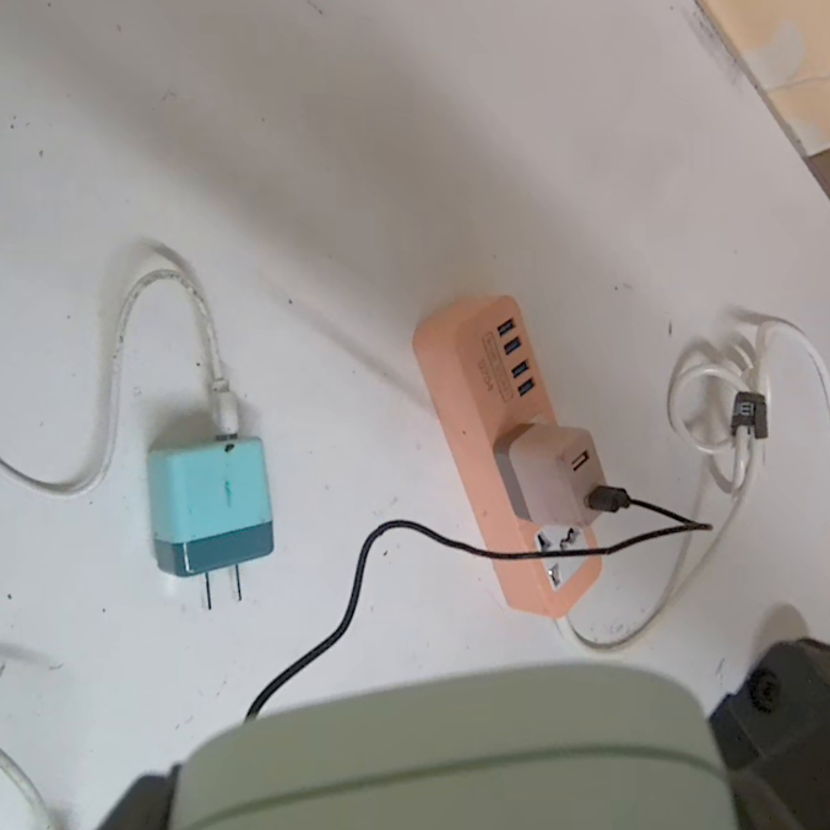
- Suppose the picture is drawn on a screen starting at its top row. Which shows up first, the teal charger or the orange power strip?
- the orange power strip
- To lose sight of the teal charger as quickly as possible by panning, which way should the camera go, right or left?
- right
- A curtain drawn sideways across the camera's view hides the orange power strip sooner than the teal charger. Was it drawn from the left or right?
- right
